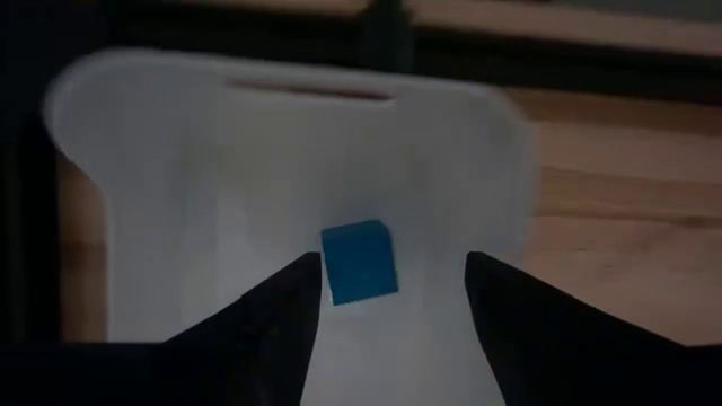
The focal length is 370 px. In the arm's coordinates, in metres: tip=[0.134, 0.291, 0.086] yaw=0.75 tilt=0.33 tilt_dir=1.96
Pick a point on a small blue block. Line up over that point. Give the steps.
Small blue block: at (357, 243)
Spot straight below the gripper: (370, 242)
Error right in the picture: about -0.006 m
Error up in the picture: about 0.000 m
Picture right, in the arm's axes = (cos(yaw), sin(yaw)) = (cos(0.75), sin(0.75)) = (0.732, 0.682)
Picture up, in the arm's axes = (-sin(yaw), cos(yaw)) = (-0.682, 0.732)
Move = error right * picture right + error up * picture up = -0.006 * (0.732, 0.682) + 0.000 * (-0.682, 0.732) = (-0.004, -0.004) m
New position = tip + move = (0.134, 0.291) + (-0.004, -0.004) = (0.130, 0.287) m
Length of the move = sqrt((-0.004)^2 + (-0.004)^2) = 0.006 m
Lined up before moving (within 0.02 m)? 0.006 < 0.02, so yes
